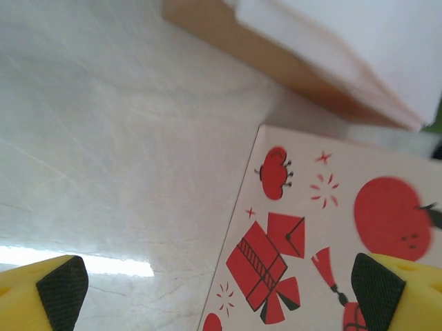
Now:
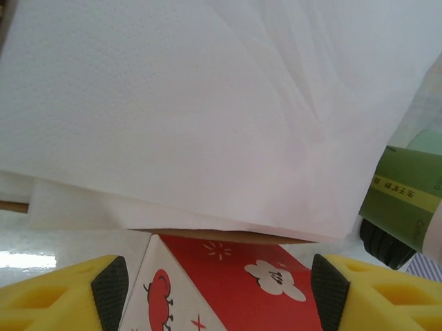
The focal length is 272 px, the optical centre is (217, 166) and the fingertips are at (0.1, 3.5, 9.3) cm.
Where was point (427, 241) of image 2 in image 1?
out of view
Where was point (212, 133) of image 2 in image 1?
out of view
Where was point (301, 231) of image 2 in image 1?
[399, 99]
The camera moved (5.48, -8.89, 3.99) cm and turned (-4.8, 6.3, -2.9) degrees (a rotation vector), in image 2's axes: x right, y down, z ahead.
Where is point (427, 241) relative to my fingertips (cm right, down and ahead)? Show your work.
Same point in image 1: out of view, so can't triangulate
Estimated depth: about 19.0 cm
Right of the camera: about 14.9 cm
Down from the camera: about 5.3 cm
From the fingertips = (right, down, depth) - fingertips = (14.9, 5.3, 19.0) - (0.1, 3.5, 9.3) = (14.8, 1.8, 9.7) cm
Between the fingers? no
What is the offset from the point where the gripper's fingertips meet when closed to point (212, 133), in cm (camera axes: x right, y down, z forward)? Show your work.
Same point in image 1: out of view, so can't triangulate
Estimated depth: about 9.6 cm
Right of the camera = (x - centre x) * depth / focal length = (212 - 217) * 9.6 / 272 = -0.2 cm
Down from the camera = (y - centre y) * depth / focal length = (133 - 166) * 9.6 / 272 = -1.2 cm
From the fingertips = (right, down, depth) - fingertips = (-0.2, -1.2, 9.6) - (0.1, 3.5, 9.3) = (-0.3, -4.7, 0.3) cm
Between the fingers? no
